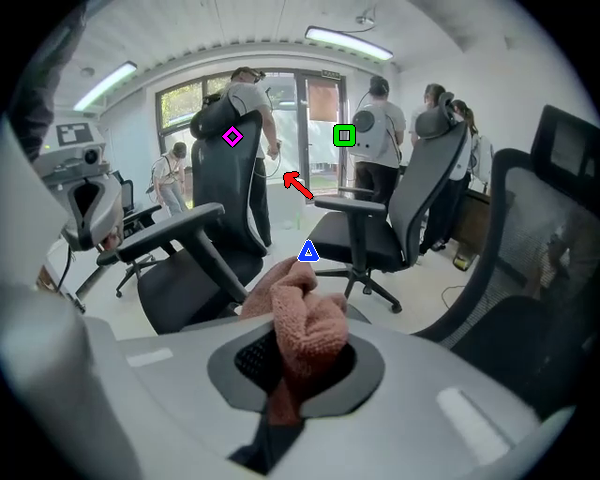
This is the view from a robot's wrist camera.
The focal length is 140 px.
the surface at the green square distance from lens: 2.4 m.
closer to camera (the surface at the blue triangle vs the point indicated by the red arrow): The surface at the blue triangle.
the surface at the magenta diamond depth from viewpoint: 0.5 m.
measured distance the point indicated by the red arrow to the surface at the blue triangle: 2.4 m.
